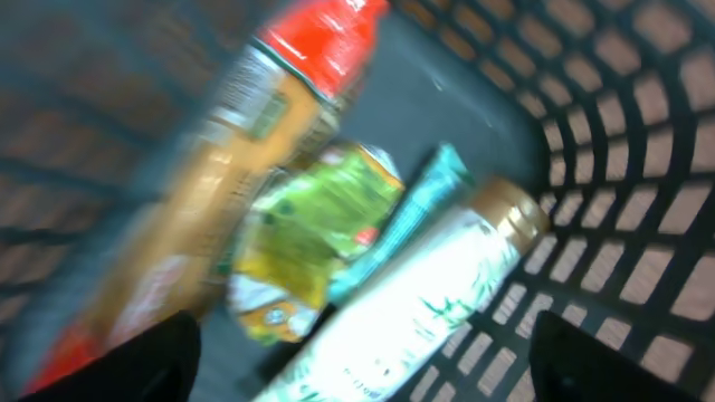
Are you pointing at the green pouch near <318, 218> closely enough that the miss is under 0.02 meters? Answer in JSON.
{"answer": false}
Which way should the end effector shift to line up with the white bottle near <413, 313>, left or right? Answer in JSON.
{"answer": "right"}
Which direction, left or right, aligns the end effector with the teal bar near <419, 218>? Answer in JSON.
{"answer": "right"}
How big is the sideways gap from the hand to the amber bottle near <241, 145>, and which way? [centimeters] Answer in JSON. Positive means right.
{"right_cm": -6.3}
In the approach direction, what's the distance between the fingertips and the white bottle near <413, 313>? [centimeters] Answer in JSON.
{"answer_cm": 8.6}
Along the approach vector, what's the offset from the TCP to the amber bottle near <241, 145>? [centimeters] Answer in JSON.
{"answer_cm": 11.7}
